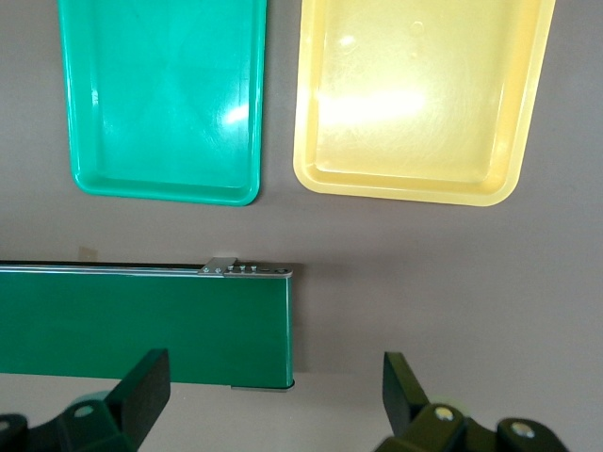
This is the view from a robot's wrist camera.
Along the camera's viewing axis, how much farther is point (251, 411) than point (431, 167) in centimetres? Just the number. 10.6
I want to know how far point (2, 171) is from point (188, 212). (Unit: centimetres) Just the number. 27.8
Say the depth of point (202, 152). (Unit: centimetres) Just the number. 47.7
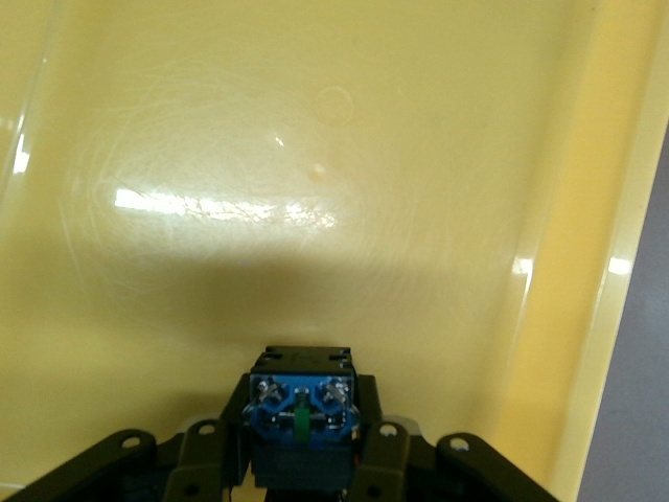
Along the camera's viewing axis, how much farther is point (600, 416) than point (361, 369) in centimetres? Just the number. 2.7
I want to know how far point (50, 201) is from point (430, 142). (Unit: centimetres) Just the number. 15.1
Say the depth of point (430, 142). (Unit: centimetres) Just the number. 17.6
